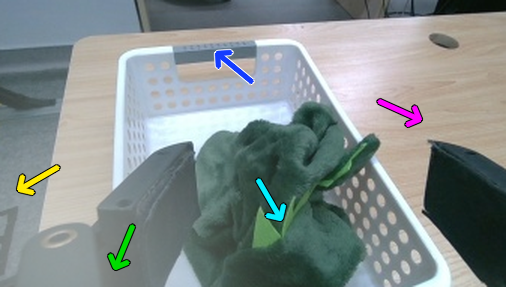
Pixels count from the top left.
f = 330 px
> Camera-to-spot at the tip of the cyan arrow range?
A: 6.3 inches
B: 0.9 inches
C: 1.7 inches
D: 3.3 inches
A
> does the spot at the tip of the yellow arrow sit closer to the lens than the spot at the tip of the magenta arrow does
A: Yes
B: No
B
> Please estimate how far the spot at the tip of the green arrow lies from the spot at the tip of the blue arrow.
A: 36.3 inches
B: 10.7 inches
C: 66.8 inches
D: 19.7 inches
B
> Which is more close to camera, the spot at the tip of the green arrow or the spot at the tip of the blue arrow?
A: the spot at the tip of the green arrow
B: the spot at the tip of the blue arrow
A
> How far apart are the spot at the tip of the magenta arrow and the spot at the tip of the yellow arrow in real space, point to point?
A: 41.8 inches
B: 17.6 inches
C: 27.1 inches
A
